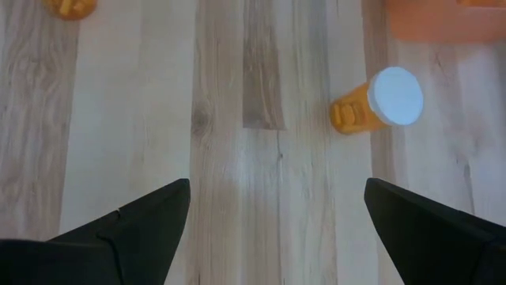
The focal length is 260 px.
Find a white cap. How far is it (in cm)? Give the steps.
Location: (394, 93)
Opposite edges: (395, 67), (395, 124)
Size in pixels = 124 - 67 = 57 px
Actual size ≈ 4.5 cm
Distance from the camera = focal length · actual size / size in pixels = 260 · 4.5 / 57 = 20.5 cm
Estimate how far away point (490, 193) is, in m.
0.291
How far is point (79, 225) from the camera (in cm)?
18.2
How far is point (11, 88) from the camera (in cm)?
18.3
